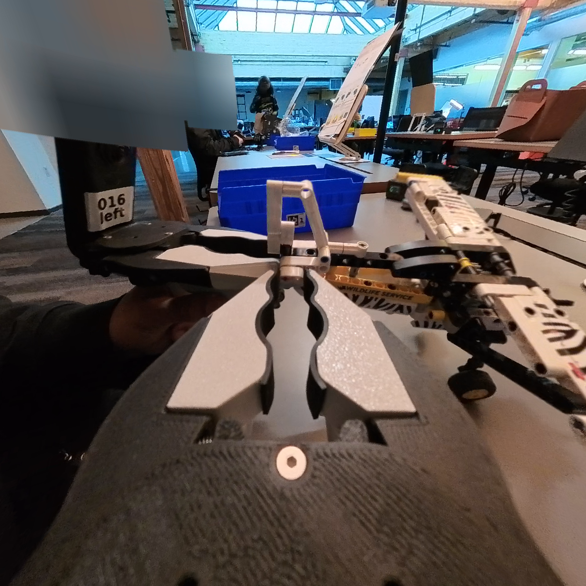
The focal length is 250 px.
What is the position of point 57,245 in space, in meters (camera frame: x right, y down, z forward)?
(-2.243, -0.450, 2.345)

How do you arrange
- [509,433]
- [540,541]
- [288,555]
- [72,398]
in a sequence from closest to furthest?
[288,555]
[540,541]
[509,433]
[72,398]

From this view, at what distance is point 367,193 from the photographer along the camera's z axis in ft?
2.550

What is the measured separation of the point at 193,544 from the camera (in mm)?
40

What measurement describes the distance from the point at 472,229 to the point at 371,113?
20.109ft

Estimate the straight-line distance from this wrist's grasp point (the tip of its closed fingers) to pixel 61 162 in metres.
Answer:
0.160

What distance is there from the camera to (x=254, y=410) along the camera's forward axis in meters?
0.072

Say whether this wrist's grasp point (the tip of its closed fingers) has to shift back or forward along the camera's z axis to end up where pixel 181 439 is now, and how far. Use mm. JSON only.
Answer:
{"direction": "back", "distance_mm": 95}

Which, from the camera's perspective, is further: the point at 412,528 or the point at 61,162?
the point at 61,162

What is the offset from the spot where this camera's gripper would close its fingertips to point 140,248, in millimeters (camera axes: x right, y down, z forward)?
(-105, -16, 16)

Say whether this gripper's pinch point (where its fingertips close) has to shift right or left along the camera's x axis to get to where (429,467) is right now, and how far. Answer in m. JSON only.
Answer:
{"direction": "right", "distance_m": 0.029}

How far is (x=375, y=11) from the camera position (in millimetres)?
4517

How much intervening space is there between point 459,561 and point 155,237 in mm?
210

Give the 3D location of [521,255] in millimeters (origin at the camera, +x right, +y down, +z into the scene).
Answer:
(382, -62, 410)

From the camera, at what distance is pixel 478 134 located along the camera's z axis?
2.002 m

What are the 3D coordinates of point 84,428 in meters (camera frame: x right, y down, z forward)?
(-0.219, 0.142, 0.258)

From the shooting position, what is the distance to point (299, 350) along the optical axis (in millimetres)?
251

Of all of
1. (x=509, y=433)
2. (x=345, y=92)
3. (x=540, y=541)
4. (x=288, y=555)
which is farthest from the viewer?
(x=345, y=92)

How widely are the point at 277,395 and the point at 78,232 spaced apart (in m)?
0.196

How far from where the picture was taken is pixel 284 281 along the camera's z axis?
0.151m

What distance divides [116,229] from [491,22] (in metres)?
8.206

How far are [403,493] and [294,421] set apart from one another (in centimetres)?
16.1

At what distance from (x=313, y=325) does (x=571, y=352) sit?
0.121m

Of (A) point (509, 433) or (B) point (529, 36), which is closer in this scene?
(A) point (509, 433)

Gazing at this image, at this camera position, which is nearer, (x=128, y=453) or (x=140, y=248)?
(x=128, y=453)

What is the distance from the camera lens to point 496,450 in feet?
0.563

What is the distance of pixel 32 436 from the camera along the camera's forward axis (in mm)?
233
